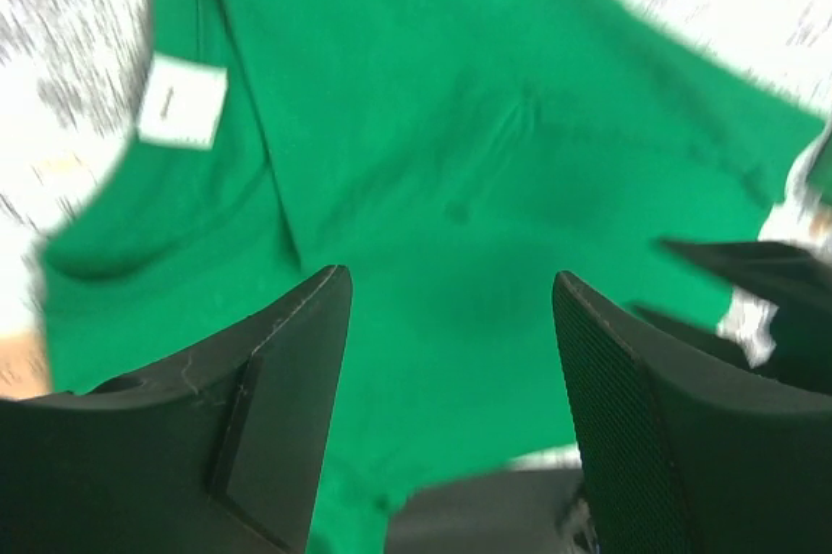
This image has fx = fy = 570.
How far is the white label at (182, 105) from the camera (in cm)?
23.1
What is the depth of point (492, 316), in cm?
39.5
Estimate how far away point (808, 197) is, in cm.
65.1
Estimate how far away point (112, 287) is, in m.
0.24
